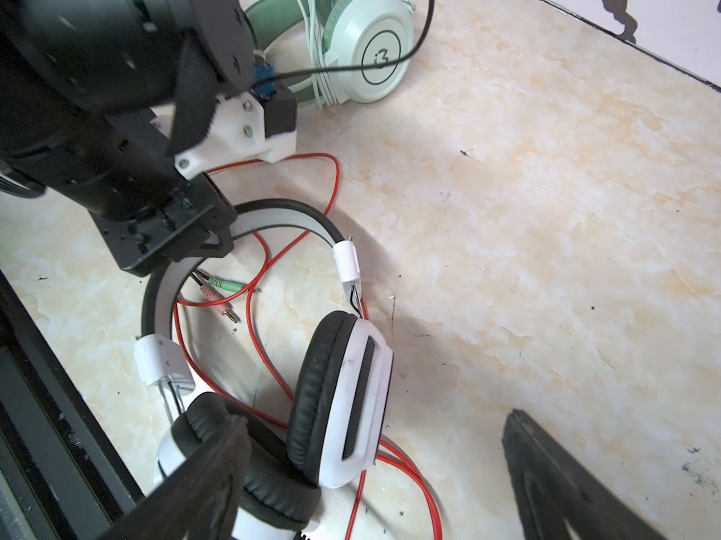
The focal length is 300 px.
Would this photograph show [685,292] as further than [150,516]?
Yes

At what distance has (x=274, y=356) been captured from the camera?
0.27 m

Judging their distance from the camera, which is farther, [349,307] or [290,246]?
[290,246]

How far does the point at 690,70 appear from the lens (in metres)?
0.39

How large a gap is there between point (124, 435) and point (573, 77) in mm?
594

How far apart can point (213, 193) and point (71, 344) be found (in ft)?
0.72

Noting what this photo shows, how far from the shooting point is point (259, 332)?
0.924 feet

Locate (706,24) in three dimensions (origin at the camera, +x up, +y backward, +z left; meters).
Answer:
(0.294, -0.352, -0.444)

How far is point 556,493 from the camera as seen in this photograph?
70 mm

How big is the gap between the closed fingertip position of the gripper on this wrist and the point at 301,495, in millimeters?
106

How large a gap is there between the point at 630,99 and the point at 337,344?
1.493 feet

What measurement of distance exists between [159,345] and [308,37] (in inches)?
11.62

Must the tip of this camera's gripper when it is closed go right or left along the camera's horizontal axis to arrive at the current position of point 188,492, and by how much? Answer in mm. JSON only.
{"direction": "left", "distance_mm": 42}

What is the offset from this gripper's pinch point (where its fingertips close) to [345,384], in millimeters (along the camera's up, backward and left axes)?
(-14, -79, 12)

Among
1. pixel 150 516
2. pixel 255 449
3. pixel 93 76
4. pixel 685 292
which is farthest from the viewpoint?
pixel 685 292

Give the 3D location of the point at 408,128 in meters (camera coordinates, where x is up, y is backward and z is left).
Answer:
(0.158, -0.349, -0.058)

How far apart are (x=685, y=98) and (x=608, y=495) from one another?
517mm

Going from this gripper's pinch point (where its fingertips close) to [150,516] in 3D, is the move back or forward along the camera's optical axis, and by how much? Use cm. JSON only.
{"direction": "back", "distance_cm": 3.2}

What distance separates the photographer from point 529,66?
1.230ft

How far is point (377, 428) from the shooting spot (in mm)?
189

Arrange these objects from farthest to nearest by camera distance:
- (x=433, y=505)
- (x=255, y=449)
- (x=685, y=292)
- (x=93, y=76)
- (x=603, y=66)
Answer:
(x=603, y=66), (x=685, y=292), (x=433, y=505), (x=255, y=449), (x=93, y=76)

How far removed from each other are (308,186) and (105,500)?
295mm

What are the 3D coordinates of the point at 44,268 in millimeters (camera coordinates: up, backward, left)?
(2, -312, 307)

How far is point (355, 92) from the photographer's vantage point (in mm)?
329

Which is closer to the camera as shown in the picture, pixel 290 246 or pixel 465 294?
pixel 465 294

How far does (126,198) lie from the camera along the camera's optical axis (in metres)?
0.18

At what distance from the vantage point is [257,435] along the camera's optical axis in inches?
7.96
